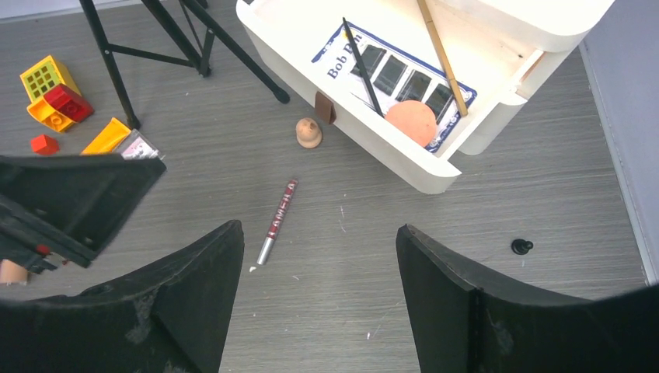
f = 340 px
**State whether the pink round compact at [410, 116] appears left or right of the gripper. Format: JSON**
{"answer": "right"}

